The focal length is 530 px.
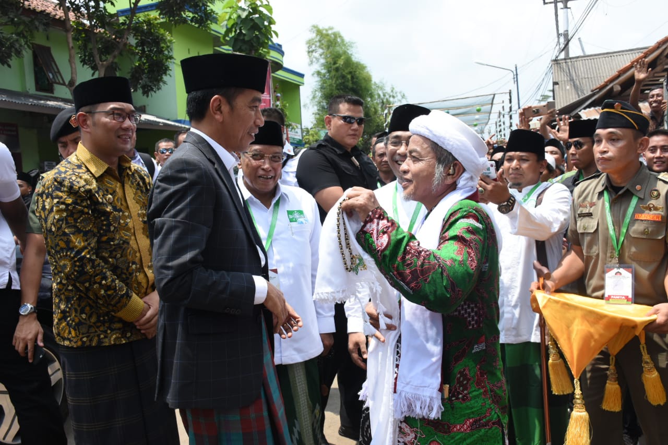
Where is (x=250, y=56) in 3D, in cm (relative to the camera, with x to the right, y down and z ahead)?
(-33, -66, 210)

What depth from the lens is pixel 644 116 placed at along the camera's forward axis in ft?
10.8

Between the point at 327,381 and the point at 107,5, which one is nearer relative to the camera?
the point at 327,381

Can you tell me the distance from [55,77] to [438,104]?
39.6ft

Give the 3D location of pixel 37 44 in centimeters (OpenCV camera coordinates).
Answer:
(-878, -529, 1563)

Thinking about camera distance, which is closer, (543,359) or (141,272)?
(141,272)

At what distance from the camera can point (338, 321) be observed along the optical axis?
417 centimetres

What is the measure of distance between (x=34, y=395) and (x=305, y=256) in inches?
77.3

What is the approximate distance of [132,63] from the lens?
18234mm

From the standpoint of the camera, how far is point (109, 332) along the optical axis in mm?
2686

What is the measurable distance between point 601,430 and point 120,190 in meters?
3.29

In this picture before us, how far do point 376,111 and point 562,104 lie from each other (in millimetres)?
24004

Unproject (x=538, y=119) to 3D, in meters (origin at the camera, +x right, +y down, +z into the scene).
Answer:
(2.66, -1.33, 6.84)

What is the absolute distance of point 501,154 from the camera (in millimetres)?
7254

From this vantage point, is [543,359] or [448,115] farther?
[543,359]

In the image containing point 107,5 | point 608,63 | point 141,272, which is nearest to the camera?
point 141,272

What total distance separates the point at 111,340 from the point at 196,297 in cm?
109

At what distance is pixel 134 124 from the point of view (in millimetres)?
3008

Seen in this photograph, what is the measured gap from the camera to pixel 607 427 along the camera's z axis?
11.0 ft

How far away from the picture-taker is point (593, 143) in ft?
15.1

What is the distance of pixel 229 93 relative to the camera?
2143 mm

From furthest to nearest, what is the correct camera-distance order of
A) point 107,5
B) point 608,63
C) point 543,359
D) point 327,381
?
point 107,5
point 608,63
point 327,381
point 543,359

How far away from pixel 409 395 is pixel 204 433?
807 mm
